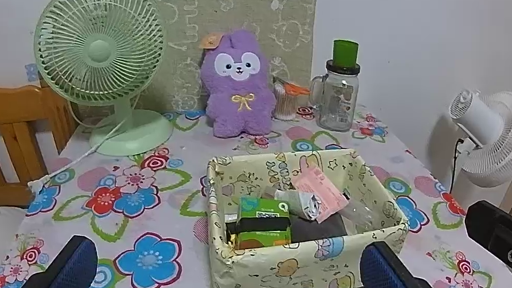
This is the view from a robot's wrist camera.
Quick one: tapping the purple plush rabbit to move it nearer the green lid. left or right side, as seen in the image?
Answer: left
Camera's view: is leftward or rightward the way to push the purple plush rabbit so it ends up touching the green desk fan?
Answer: leftward
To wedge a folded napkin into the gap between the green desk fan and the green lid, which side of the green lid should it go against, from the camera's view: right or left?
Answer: left
